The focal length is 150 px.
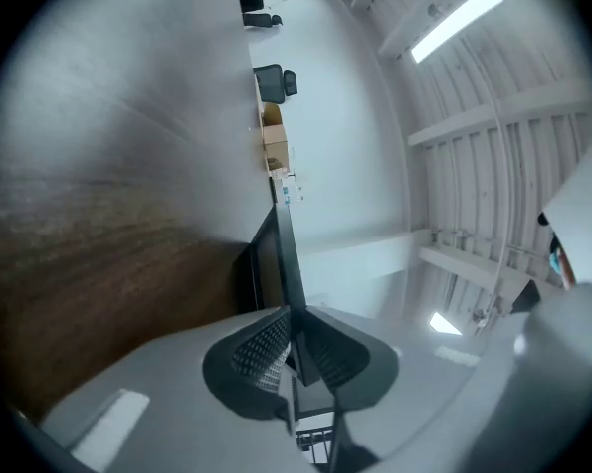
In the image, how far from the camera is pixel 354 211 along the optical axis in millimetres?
1703

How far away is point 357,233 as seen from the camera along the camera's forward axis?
1760mm

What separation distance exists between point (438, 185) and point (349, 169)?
49.04 inches

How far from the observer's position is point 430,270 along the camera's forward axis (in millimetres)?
1807

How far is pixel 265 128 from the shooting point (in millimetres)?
756

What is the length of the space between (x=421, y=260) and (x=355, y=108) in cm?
217.7

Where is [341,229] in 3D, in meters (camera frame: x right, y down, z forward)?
(0.546, -0.090, 1.741)

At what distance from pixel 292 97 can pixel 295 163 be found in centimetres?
81.8

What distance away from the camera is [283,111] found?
55.45 inches

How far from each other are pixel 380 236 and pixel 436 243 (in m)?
0.832

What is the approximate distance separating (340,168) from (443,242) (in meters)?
1.646

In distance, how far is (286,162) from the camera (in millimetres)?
832

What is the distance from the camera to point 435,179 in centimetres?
147.4

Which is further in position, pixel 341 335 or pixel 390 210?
pixel 390 210

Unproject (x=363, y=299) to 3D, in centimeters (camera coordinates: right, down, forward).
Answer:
(98.5, 93.1, 198.3)

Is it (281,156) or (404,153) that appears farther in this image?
(404,153)

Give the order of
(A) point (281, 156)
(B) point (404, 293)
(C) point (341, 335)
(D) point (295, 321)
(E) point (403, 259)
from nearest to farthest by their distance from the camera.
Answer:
(C) point (341, 335), (D) point (295, 321), (A) point (281, 156), (E) point (403, 259), (B) point (404, 293)

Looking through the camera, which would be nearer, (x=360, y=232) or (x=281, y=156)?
(x=281, y=156)

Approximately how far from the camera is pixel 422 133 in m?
1.231

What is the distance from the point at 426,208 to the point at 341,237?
4.429 ft

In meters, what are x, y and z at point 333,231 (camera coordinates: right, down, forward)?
(0.447, -0.065, 1.741)

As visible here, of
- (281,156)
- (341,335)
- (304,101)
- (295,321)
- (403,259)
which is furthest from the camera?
(403,259)

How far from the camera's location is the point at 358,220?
5.670 ft
